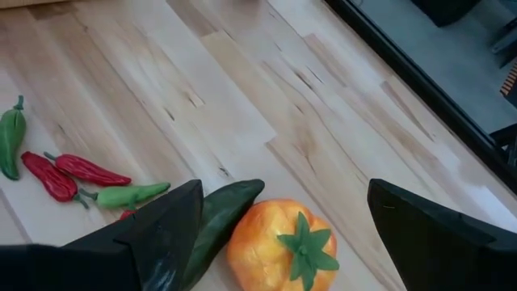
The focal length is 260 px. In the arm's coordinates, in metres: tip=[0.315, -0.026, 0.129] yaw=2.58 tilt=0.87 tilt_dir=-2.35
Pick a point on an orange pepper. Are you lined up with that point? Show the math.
Orange pepper: pixel (279, 246)
Spot straight below the gripper: (247, 229)
Error right in the image: about 0.020 m
Error up in the image: about -0.012 m
Image right, in the arm's axes = (cos(yaw), sin(yaw)) = (cos(2.58), sin(2.58)) = (-0.846, 0.533)
Image up, in the arm's axes = (-sin(yaw), cos(yaw)) = (-0.533, -0.846)
Move = error right * image right + error up * image up = 0.020 * (-0.846, 0.533) + (-0.012) * (-0.533, -0.846) = (-0.011, 0.021) m
Target = tip + move = (0.315, -0.026) + (-0.011, 0.021) = (0.304, -0.005) m
Distance to move = sqrt((-0.011)^2 + 0.021^2) = 0.024 m
Lined up (within 0.02 m)? 0.024 >= 0.02, so no
